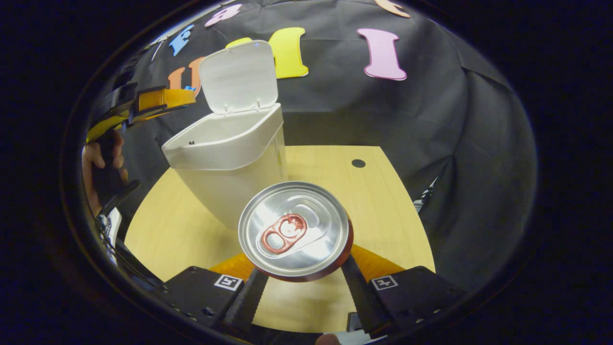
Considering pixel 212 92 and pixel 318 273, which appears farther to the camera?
pixel 212 92

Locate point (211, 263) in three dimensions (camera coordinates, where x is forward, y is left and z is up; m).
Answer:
(0.268, 0.245, -0.245)

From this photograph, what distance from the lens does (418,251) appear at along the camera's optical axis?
0.872ft

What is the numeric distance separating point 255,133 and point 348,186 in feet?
1.182

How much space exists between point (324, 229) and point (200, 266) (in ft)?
1.323

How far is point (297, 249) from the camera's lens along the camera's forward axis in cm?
7.9

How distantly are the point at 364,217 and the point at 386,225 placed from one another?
67mm

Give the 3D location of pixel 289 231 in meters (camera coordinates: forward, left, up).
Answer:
(0.085, 0.011, -0.036)

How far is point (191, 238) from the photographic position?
0.315m

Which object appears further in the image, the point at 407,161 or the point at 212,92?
the point at 407,161

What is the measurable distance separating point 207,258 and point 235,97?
17.92 inches

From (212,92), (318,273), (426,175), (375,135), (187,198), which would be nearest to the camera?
(318,273)

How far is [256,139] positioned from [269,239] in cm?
15.2

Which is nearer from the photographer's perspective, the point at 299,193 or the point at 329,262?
the point at 329,262

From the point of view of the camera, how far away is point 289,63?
0.407 metres

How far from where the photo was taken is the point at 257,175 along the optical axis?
217mm

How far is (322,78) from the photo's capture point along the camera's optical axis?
0.438m

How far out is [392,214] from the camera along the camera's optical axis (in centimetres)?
36.9

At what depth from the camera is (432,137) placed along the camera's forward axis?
49.3cm

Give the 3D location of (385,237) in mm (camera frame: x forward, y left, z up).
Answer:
(318, -193, -169)

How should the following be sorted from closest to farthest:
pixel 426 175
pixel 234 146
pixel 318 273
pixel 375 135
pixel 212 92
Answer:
pixel 318 273
pixel 234 146
pixel 212 92
pixel 375 135
pixel 426 175

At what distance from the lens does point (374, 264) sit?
0.087 meters

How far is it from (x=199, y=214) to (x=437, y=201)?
125.3 cm
